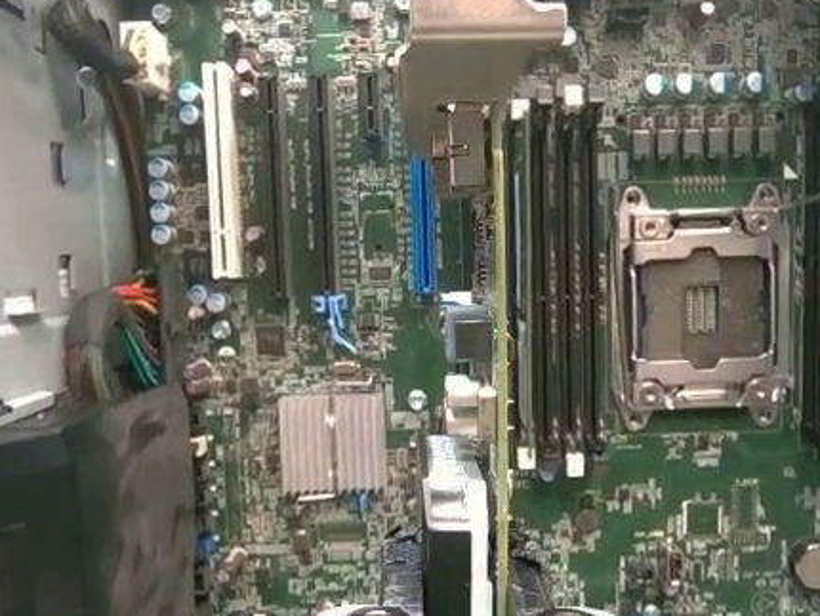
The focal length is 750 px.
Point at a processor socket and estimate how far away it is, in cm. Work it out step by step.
Pixel: (702, 275)
Opposite edges: (699, 209), (702, 408)
Apparent span = sqrt((702 - 699)^2 + (408 - 209)^2) = 199 px
Real span: about 8.3 cm
Depth = focal length * real span / apparent span = 750 * 8.3 / 199 = 31.3 cm
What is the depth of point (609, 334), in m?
0.317
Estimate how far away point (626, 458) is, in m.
0.324
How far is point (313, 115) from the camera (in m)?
0.309
